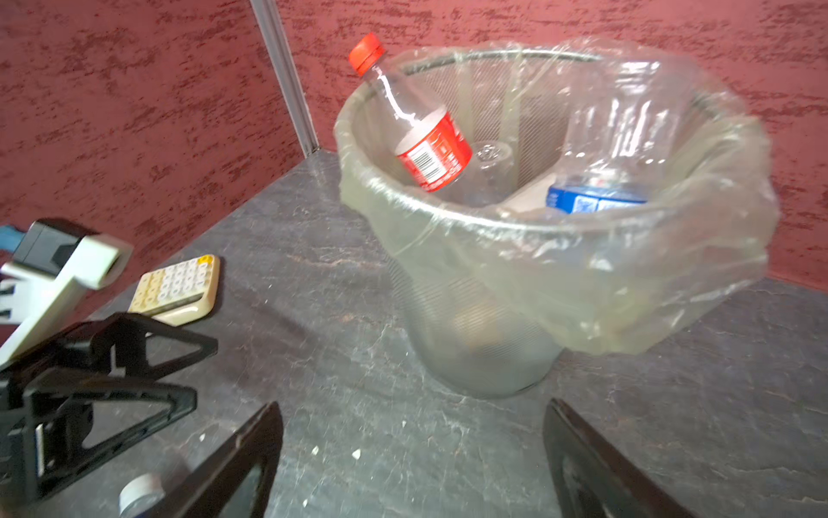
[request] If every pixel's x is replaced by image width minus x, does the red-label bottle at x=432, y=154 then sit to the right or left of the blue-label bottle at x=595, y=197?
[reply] right
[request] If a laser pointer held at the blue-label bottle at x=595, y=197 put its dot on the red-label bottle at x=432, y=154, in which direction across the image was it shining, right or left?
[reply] left
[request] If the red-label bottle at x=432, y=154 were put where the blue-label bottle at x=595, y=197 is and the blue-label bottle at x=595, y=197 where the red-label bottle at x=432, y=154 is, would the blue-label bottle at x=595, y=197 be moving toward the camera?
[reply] no
